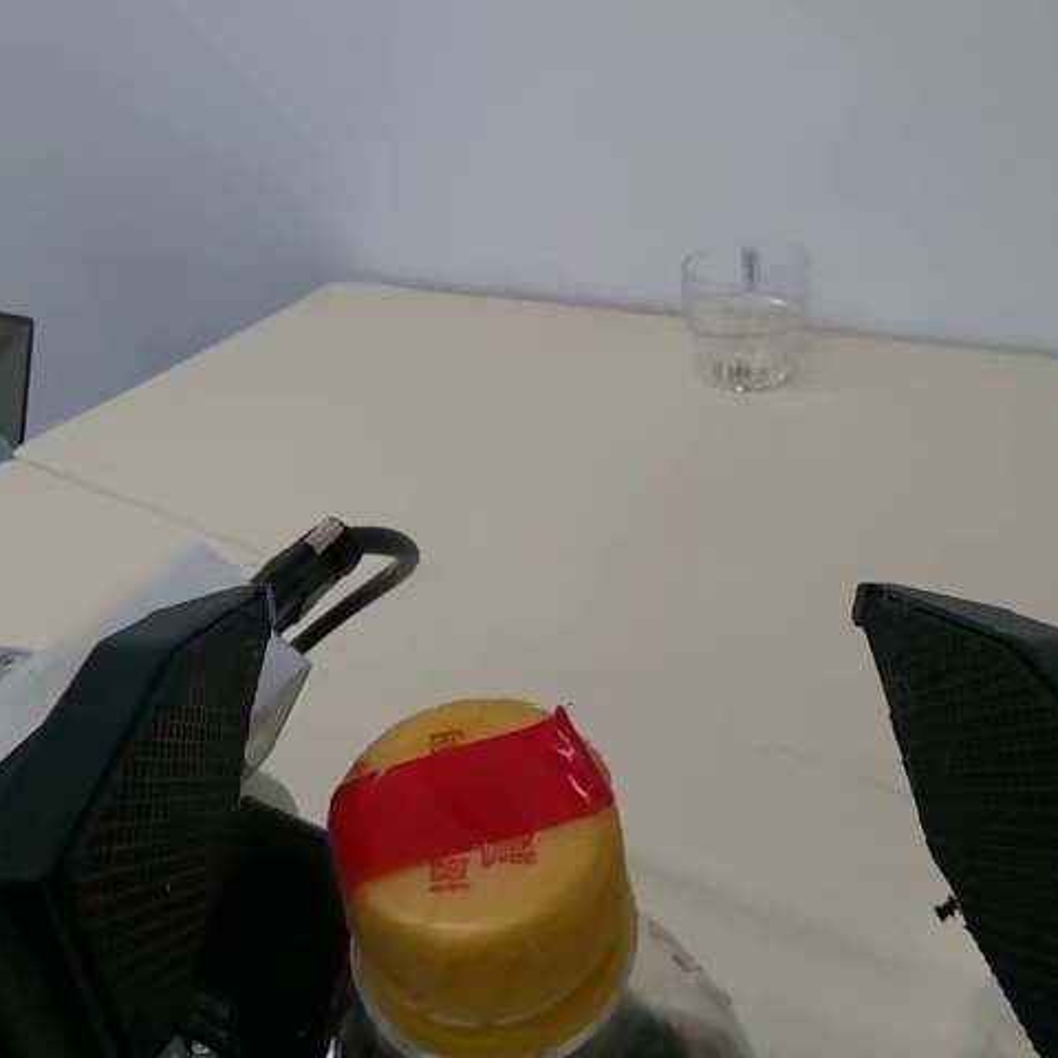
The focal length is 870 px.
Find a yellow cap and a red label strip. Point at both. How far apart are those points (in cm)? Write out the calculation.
Yellow cap: at (494, 948), depth ≈ 7.9 cm
Red label strip: at (435, 805), depth ≈ 9.1 cm
Difference in the image plane ≈ 1.1 cm
Depth difference = 9.1 − 7.9 = 1.2 cm
Total distance = √(difference in the image plane² + depth difference²) = √(1.1² + 1.2²) = 1.6 cm
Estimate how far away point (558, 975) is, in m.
0.081
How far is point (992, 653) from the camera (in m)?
0.078
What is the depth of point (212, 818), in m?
0.081
